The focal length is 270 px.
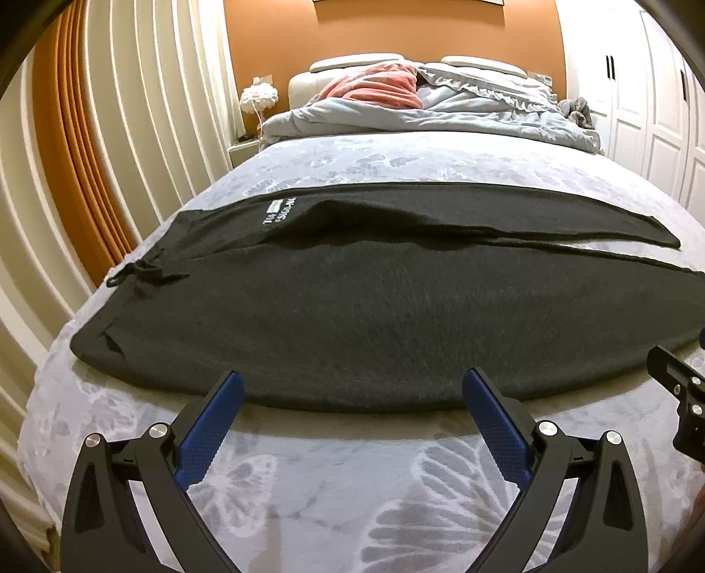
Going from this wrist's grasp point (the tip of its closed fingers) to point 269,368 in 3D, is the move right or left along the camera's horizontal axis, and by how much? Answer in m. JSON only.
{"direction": "left", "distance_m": 0.054}

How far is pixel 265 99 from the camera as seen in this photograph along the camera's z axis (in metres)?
1.504

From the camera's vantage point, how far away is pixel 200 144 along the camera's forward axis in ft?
4.170

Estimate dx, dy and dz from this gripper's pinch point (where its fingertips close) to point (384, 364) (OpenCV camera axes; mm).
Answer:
(18, 7, 29)

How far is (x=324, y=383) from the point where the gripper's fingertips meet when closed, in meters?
0.032

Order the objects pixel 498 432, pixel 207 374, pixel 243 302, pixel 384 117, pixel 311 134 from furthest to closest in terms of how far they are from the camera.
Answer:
pixel 311 134
pixel 384 117
pixel 243 302
pixel 207 374
pixel 498 432

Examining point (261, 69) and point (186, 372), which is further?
point (261, 69)

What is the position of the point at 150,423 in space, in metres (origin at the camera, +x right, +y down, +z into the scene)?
(-0.143, 0.090, 0.134)

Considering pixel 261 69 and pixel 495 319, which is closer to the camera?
pixel 495 319

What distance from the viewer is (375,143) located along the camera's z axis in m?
0.751

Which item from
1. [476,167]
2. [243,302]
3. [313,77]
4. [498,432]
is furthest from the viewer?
[313,77]

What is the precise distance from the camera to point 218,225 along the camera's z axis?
1.112 feet

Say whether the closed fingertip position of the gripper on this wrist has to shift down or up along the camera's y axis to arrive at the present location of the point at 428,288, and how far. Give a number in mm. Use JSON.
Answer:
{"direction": "up", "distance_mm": 40}

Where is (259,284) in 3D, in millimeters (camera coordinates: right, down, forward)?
(-83, -9, 228)

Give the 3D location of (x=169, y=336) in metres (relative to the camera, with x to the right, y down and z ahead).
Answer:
(-0.154, 0.035, 0.187)

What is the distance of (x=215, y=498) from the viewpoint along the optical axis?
10.2 centimetres

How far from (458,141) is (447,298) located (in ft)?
2.484

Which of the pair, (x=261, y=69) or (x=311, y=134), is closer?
(x=311, y=134)

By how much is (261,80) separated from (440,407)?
232.1 cm

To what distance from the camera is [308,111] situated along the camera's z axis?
982 mm

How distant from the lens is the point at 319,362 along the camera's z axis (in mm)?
164

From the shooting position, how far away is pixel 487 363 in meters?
0.149

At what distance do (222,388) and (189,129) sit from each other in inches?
68.30

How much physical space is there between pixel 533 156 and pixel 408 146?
38.5 cm

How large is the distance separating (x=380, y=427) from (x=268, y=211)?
314mm

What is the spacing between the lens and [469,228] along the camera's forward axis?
0.248 metres

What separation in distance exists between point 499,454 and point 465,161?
0.588 metres
